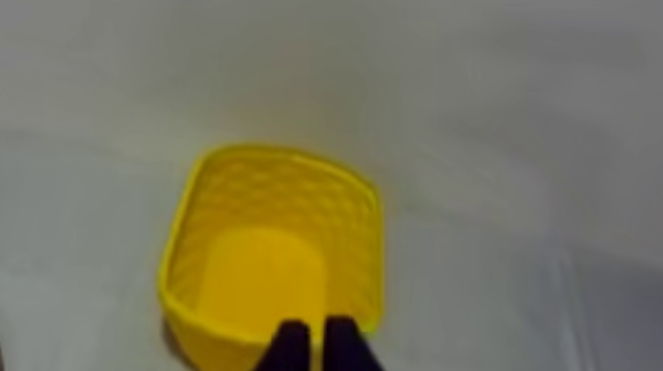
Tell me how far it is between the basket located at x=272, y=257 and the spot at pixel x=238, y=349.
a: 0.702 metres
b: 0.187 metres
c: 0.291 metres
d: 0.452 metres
b

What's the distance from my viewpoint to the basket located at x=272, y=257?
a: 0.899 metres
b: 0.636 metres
b

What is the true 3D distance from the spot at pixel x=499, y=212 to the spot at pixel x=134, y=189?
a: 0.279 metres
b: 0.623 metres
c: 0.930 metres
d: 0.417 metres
d

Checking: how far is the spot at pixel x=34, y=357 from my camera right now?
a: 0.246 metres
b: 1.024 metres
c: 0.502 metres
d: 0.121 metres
c

